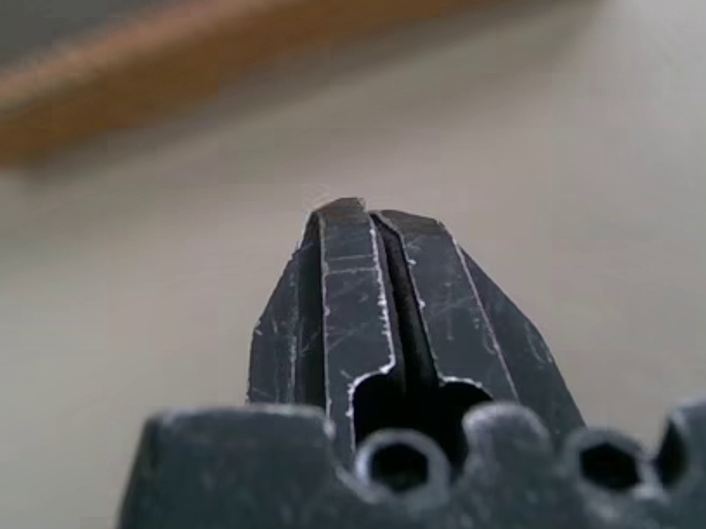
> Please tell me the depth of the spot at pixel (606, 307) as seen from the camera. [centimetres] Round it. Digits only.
13
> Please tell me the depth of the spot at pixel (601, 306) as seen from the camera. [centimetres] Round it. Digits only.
13
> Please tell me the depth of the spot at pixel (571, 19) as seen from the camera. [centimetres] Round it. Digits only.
15
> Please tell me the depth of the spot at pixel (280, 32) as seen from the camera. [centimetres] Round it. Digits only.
15
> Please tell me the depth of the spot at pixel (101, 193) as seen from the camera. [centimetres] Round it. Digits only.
16
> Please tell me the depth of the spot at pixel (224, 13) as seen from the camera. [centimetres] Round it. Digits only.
14
